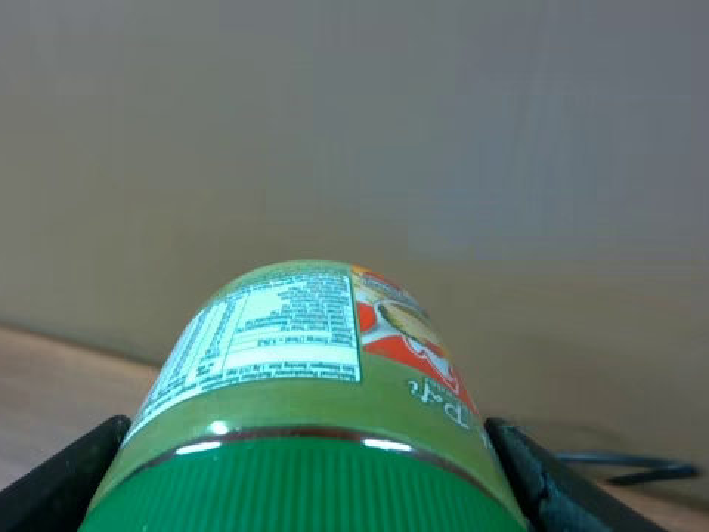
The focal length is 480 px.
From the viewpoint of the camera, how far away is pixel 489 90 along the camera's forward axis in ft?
0.622

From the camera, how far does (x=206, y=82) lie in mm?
224

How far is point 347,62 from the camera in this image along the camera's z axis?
0.653 feet

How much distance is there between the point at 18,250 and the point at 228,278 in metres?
0.201

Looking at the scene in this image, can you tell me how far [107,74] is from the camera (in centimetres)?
23.8

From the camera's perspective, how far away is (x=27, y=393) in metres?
0.368

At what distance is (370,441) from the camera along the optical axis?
0.061 m

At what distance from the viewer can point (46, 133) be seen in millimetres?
277

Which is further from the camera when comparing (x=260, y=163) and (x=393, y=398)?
(x=260, y=163)

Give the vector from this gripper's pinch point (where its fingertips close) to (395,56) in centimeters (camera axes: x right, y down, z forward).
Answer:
(2.5, -11.8, 9.8)

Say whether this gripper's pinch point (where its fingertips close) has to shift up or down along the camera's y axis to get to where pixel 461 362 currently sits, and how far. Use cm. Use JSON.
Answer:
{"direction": "down", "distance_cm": 2.2}

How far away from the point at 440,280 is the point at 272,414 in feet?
0.655

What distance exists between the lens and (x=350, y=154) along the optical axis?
0.226 metres

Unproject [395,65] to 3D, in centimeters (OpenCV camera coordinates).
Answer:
(1.6, -8.1, 19.5)

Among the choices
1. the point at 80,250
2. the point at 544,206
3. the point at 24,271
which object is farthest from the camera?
the point at 24,271

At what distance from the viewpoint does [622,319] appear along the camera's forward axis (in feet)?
0.771

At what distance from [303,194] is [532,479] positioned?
0.194 m

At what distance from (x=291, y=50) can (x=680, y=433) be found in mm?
272

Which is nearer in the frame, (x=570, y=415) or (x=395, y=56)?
(x=395, y=56)

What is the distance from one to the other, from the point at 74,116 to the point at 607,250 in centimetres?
28.6

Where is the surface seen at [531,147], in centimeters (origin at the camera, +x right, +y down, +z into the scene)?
(7.0, -4.8, 19.9)

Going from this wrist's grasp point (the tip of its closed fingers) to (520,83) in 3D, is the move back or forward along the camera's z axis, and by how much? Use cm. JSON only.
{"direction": "forward", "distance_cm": 9.1}

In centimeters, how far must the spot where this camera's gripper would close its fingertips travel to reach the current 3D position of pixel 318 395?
3.3

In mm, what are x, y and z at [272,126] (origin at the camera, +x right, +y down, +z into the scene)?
(-40, -68, 229)

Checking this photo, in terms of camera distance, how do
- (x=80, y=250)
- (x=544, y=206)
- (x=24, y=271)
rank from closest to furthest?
(x=544, y=206) < (x=80, y=250) < (x=24, y=271)

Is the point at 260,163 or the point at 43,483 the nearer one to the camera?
the point at 43,483

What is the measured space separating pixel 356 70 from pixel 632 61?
0.099 m
